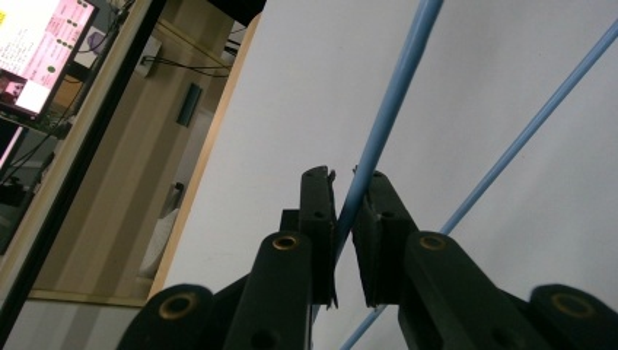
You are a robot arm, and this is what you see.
Measured from the camera, the spot at (102, 266) sits behind the spot at (593, 209) by 1082 mm.
